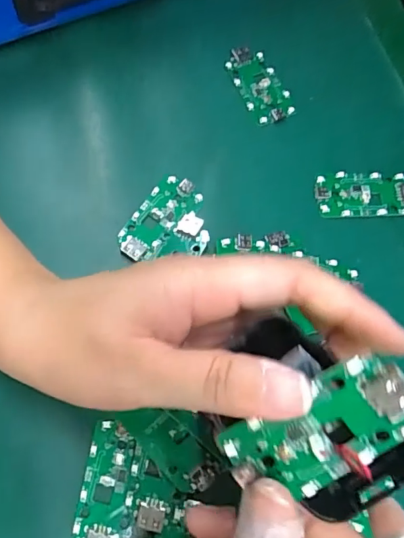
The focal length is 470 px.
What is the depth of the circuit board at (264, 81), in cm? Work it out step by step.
Edge pixels: (240, 47), (279, 122)
Physical span ≈ 6.0 cm
Apparent span = √((279 − 240)² + (122 − 47)²) = 85 px
Distance = focal length × physical span ÷ apparent span = 470 × 6.0 ÷ 85 = 33.2 cm
